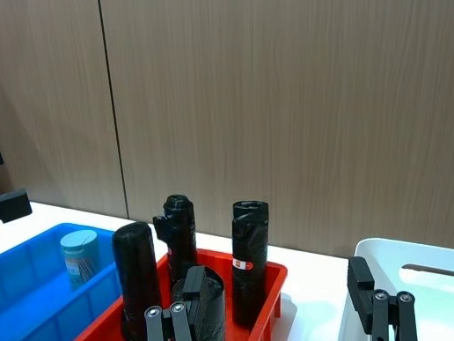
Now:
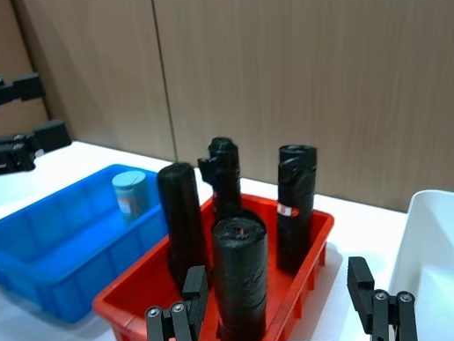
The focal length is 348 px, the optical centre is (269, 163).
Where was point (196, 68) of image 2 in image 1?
[150, 126]
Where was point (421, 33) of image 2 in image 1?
[355, 98]
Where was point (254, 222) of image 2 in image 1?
[212, 279]
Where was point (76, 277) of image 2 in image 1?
out of view
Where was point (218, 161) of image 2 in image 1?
[174, 218]
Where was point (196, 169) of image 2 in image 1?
[152, 227]
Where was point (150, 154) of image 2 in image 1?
[101, 211]
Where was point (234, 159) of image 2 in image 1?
[189, 215]
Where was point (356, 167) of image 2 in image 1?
[306, 218]
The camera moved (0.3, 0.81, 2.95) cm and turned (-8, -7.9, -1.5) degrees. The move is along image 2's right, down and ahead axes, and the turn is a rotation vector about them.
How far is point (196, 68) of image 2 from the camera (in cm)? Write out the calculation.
Same point in image 1: (150, 126)
Lens distortion: small
Corrected for the turn = (150, 126) rotated by (8, 7.9, 1.5) degrees = (201, 76)
Parallax in y = 76 − 68 = 8 px, too small to triangulate
Depth by eye ≈ 64.4 cm
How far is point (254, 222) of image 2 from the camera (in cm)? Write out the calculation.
Same point in image 1: (212, 279)
Lens distortion: small
Corrected for the turn = (212, 279) rotated by (8, 7.9, 1.5) degrees = (259, 225)
Parallax in x = 259 − 254 = 5 px, too small to triangulate
Depth by eye ≈ 28.1 cm
